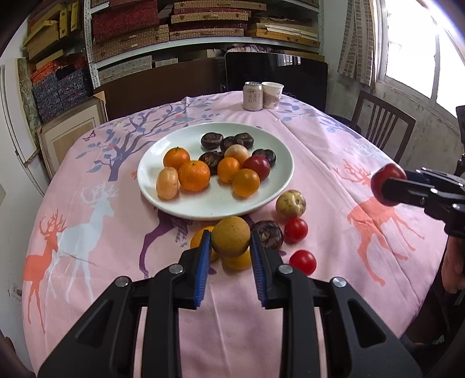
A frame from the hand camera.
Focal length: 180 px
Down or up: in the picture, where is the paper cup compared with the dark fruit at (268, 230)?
up
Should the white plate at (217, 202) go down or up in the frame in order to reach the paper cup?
up
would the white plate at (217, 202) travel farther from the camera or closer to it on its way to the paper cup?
farther
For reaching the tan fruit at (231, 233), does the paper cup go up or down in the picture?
down
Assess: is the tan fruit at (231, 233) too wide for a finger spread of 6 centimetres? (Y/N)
N
